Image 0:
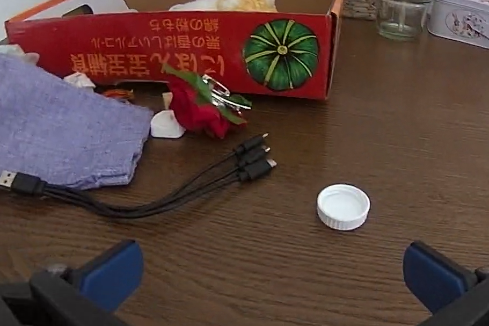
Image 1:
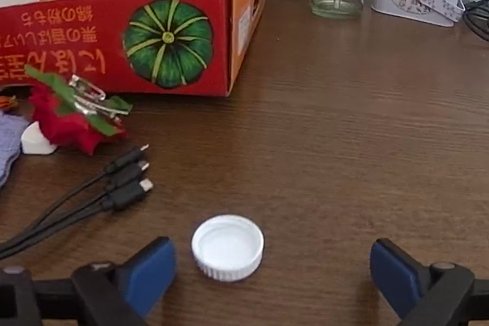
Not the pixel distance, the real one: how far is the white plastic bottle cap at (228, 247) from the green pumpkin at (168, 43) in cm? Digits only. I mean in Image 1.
13.5
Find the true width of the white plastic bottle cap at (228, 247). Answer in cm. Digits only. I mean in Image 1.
3.1
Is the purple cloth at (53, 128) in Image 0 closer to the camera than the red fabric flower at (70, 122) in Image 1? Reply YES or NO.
NO.
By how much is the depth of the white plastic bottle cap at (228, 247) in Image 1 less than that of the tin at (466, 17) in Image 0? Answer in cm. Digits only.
30.6
